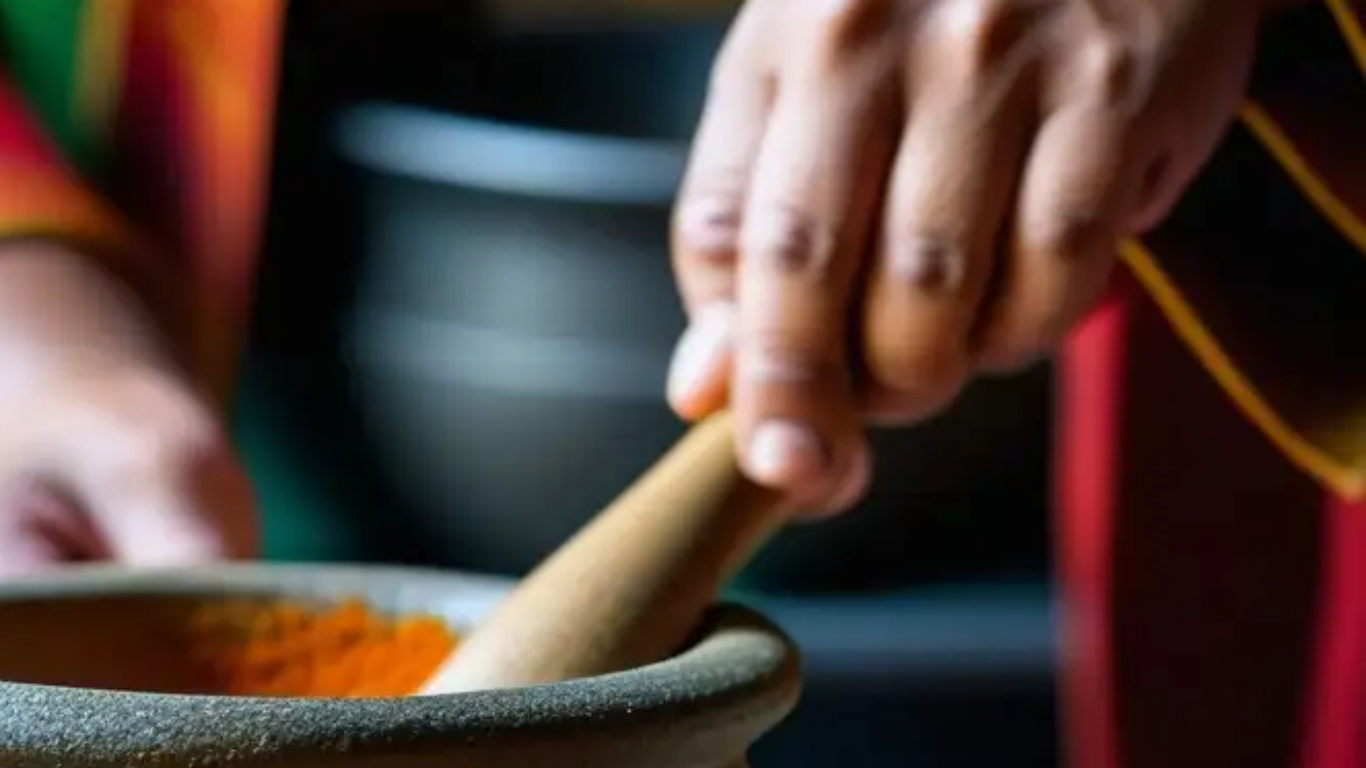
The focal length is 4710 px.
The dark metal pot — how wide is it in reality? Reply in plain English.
Best guess: 8.8 inches.

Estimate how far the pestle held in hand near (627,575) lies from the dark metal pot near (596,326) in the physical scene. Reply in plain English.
I'd say 17.2 inches.

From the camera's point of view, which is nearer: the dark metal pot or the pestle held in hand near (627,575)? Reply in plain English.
The pestle held in hand is the nearer one.

